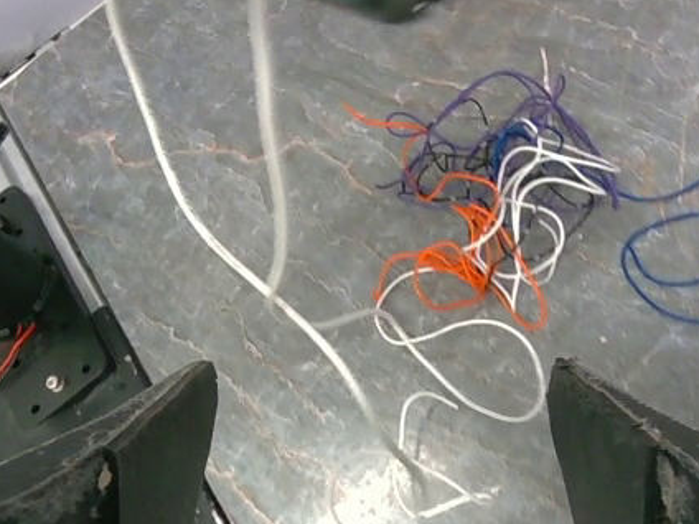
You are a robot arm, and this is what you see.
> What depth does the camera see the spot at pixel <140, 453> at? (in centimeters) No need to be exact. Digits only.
11
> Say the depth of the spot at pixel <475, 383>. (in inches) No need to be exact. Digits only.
13
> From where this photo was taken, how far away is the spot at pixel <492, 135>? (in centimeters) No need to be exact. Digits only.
41
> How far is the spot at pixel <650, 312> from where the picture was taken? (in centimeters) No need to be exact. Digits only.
33
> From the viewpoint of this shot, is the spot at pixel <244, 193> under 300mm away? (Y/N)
N
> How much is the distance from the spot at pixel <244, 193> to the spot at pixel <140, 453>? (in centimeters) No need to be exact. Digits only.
36
